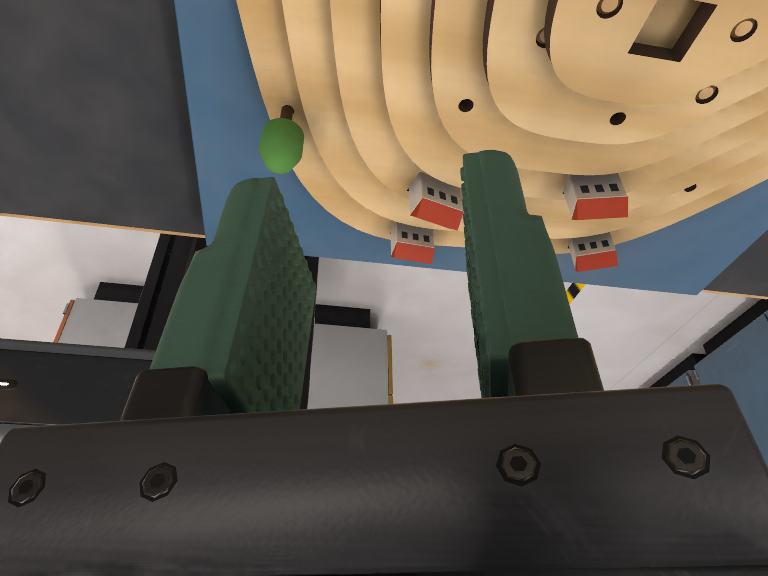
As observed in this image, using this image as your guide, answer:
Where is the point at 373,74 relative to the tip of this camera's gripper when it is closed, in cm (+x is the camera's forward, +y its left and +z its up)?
(10.8, 0.4, 7.9)

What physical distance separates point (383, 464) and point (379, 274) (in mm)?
1772

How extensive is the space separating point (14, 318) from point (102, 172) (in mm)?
2070

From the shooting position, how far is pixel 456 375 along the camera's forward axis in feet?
7.96

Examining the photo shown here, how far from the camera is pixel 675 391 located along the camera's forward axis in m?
0.06

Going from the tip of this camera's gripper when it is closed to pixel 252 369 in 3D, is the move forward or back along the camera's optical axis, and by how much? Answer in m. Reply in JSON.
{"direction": "back", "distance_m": 0.036}

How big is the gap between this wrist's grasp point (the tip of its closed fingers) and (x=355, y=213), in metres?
0.20

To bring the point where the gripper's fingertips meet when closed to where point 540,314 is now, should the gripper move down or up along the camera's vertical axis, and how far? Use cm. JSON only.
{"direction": "down", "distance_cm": 1.8}

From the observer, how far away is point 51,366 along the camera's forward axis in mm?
406

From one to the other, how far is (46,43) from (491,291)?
0.958ft

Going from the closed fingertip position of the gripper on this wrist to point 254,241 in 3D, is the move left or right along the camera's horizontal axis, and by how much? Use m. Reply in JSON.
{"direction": "left", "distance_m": 0.024}

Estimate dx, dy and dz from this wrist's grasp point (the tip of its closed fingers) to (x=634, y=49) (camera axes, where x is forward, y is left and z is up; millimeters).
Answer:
(65, -91, 72)

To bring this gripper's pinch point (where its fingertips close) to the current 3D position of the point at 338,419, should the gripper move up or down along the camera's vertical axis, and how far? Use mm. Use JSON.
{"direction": "down", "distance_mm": 31}

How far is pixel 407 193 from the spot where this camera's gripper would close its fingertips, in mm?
169

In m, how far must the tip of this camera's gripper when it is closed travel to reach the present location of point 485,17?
0.12

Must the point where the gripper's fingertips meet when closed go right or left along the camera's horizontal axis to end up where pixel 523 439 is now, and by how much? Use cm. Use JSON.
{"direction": "right", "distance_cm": 1.7}

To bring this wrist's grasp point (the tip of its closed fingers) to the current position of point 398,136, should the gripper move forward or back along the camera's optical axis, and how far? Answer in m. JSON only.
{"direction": "forward", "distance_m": 0.123}

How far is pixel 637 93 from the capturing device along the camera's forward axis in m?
0.21

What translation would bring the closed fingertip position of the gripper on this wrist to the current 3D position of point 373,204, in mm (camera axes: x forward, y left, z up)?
(184, 5, 34)

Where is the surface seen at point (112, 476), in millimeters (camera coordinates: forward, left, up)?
(68, 34, -24)
